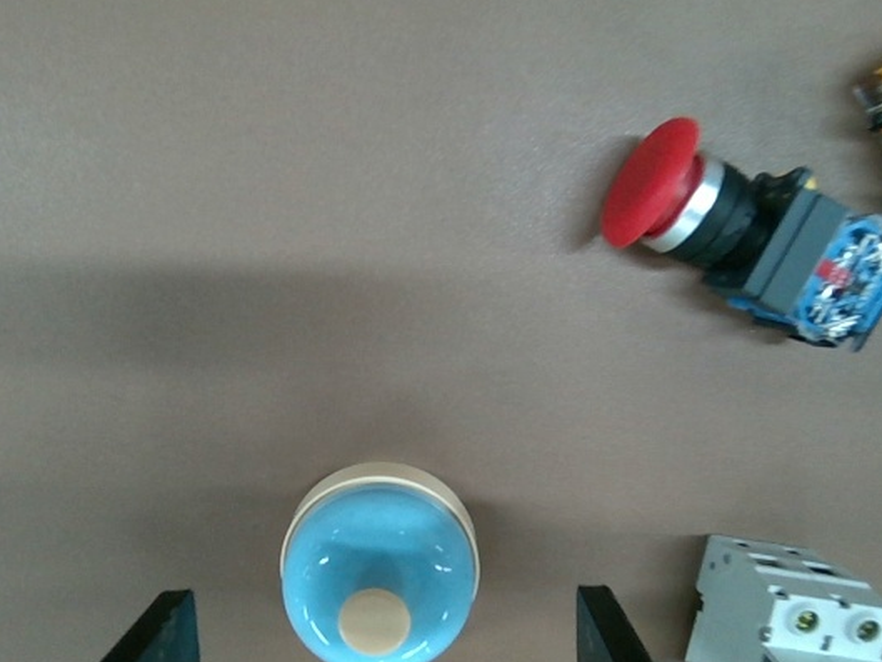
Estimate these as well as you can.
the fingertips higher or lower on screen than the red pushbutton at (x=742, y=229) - Lower
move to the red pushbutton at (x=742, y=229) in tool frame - Right by 3.7 inches, then up by 3.7 inches, then forward by 0.7 inches
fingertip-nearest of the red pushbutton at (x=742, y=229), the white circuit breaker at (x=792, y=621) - The white circuit breaker
